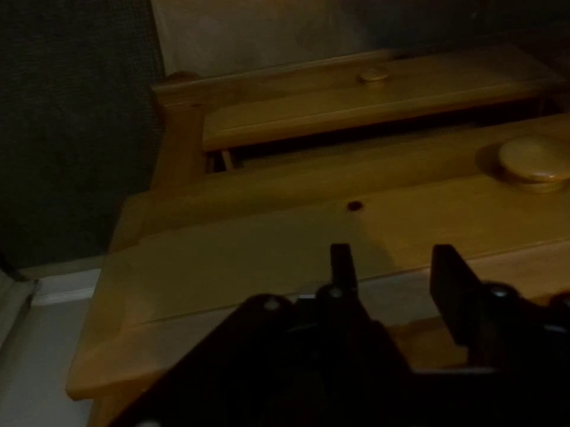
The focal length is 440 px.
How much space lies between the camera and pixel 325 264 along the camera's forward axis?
0.761 feet

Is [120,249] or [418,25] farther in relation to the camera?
[418,25]

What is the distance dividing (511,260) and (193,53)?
2.174 ft

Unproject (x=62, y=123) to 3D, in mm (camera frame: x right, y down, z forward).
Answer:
(-404, -165, 826)

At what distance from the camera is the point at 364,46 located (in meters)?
0.759

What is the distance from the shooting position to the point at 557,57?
2.233 feet

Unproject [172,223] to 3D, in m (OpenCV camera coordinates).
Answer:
(-0.072, 0.006, 0.285)

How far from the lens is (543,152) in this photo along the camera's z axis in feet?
0.814

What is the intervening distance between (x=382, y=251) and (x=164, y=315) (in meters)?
0.118

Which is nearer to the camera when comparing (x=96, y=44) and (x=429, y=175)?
(x=429, y=175)

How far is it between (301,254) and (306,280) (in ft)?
0.062

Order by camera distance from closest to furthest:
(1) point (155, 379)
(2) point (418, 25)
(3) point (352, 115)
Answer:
(1) point (155, 379) < (3) point (352, 115) < (2) point (418, 25)

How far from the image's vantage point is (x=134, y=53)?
2.469ft

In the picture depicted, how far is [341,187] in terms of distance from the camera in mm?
285

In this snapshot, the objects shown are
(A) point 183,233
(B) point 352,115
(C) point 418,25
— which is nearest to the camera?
(A) point 183,233

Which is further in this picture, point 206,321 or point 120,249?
point 120,249

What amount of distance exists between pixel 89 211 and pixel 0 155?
0.613ft

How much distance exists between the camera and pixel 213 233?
0.267 meters

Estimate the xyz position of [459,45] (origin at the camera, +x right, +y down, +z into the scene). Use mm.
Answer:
(304, -293, 743)

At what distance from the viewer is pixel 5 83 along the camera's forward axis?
2.539ft

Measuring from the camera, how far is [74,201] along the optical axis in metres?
0.941

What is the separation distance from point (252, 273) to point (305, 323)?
0.391ft

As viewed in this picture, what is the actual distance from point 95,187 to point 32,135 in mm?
146
